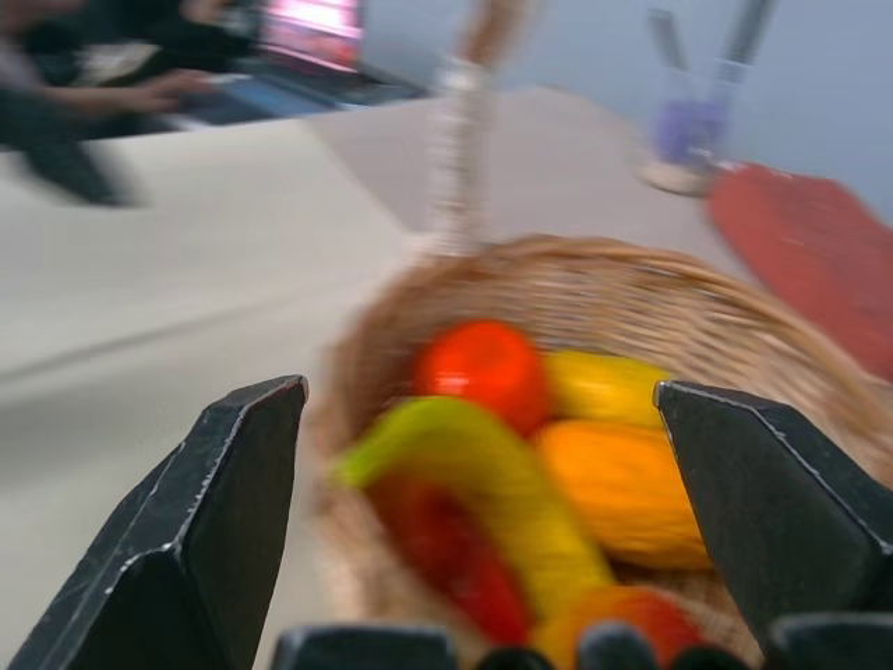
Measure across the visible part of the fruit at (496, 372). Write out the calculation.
Actual size ≈ 5.7 cm
Opposite edges: (427, 346), (546, 391)
Apparent size = √((546 - 427)² + (391 - 346)²) = 127 px
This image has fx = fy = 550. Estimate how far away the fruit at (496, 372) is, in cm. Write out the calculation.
Distance = focal length × actual size / apparent size = 550 × 5.7 / 127 = 24.7 cm
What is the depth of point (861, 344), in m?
0.340
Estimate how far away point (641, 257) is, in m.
0.250
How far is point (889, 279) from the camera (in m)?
0.382
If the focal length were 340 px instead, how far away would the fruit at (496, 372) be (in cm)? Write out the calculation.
Distance = focal length × actual size / apparent size = 340 × 5.7 / 127 = 15.3 cm
